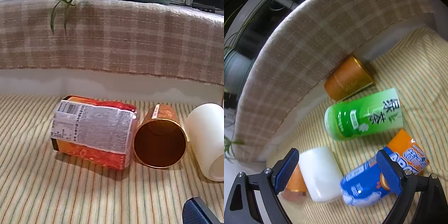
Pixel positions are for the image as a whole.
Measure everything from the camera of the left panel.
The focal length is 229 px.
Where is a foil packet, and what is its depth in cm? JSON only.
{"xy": [94, 131], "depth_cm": 26.2}
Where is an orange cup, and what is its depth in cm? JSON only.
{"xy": [161, 140], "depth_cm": 33.4}
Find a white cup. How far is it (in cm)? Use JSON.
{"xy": [214, 144], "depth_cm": 25.2}
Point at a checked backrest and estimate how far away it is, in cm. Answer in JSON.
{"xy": [122, 39], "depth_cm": 38.1}
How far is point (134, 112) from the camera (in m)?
0.264
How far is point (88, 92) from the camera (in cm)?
45.7
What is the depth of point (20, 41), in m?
0.398
